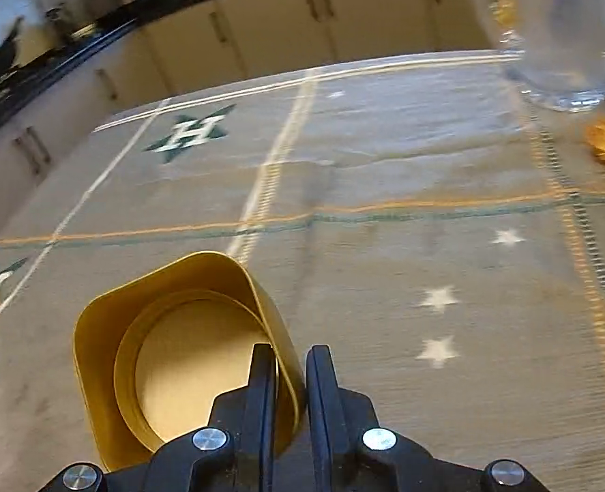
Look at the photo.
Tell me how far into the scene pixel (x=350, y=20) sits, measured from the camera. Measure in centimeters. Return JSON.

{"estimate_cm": 128.0}

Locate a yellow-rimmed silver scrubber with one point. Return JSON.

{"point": null}

